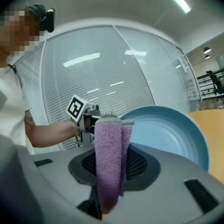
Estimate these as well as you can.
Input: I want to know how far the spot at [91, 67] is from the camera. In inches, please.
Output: 22.2 inches.
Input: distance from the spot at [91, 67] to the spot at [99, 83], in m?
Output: Just about 0.198 metres.
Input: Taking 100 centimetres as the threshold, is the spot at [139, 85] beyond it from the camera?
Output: No.
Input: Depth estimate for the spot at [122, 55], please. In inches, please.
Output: Depth: 24.4 inches.
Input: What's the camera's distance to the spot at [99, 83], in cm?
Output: It's about 57.8 centimetres away.
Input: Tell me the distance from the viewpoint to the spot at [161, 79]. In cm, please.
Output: Roughly 70.5 centimetres.
